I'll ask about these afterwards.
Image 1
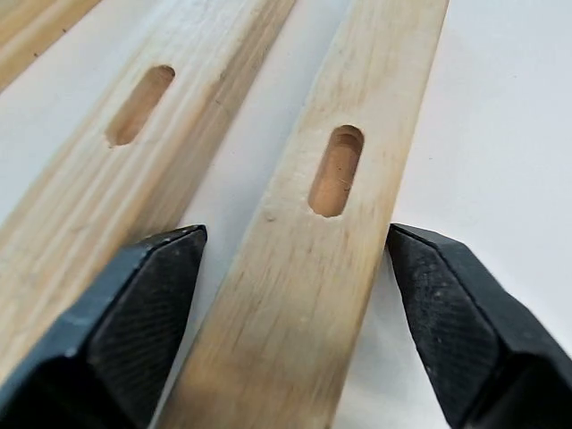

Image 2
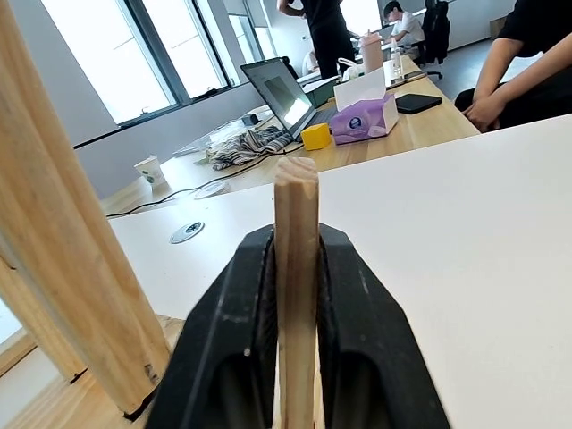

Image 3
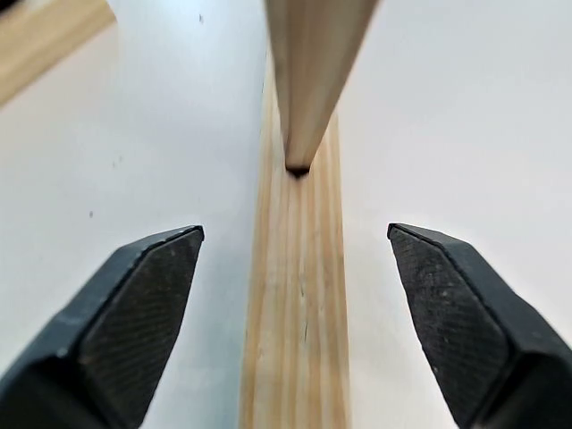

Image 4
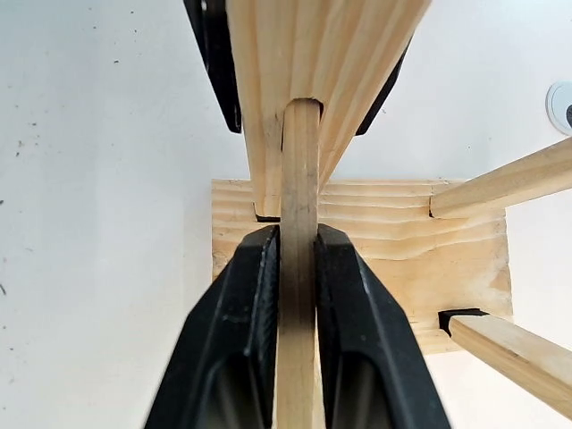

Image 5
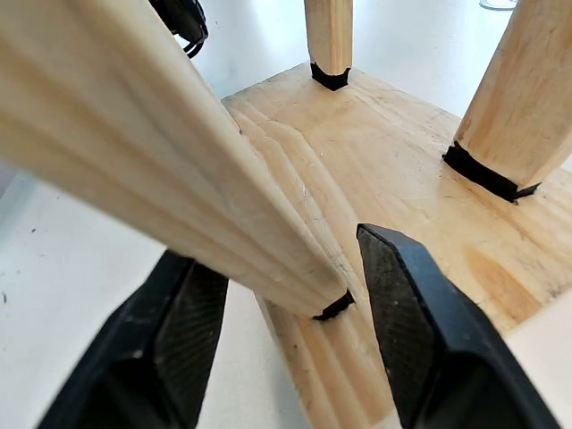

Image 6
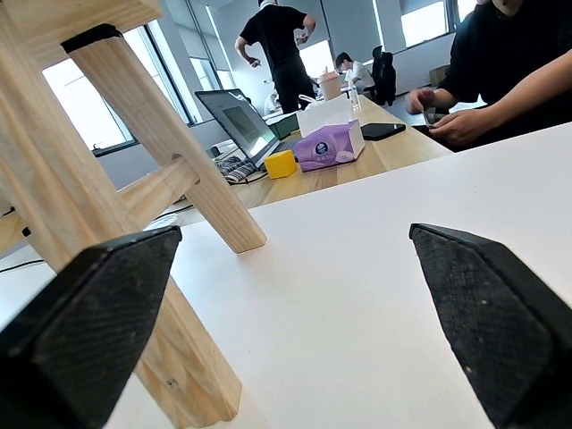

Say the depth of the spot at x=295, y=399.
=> I'd estimate 138 mm.
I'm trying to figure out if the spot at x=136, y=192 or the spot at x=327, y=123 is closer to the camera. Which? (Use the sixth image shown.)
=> The spot at x=136, y=192, by the look of it.
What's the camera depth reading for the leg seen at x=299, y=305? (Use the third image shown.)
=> Roughly 93 mm.
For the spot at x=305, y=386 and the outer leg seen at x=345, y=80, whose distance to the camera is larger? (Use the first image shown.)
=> The outer leg seen at x=345, y=80 is farther.
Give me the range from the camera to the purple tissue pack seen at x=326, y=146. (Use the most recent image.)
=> That's 546 mm.
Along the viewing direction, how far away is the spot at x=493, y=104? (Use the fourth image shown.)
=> Around 238 mm.
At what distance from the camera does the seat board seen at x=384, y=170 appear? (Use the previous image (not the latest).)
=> It's roughly 156 mm from the lens.
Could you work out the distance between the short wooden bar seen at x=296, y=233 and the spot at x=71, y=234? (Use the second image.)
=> Approximately 113 mm.
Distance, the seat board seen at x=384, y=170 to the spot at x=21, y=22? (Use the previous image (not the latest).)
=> My estimate is 152 mm.
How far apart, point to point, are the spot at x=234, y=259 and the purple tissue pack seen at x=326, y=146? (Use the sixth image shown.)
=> roughly 342 mm
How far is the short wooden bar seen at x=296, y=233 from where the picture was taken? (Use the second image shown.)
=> Its depth is about 76 mm.
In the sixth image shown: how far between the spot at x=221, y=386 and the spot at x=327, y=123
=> They're about 567 mm apart.
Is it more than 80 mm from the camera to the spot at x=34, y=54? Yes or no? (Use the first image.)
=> yes
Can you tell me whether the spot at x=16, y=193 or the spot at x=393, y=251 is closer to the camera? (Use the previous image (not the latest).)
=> Closer: the spot at x=393, y=251
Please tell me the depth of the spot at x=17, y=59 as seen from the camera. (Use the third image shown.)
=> Its depth is about 157 mm.
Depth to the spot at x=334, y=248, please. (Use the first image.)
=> 77 mm.
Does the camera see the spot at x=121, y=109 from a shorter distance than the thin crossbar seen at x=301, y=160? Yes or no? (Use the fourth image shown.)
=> no
